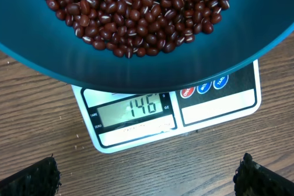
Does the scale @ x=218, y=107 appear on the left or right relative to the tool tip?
Right.
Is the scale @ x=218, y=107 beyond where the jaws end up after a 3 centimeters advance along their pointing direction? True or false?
True.
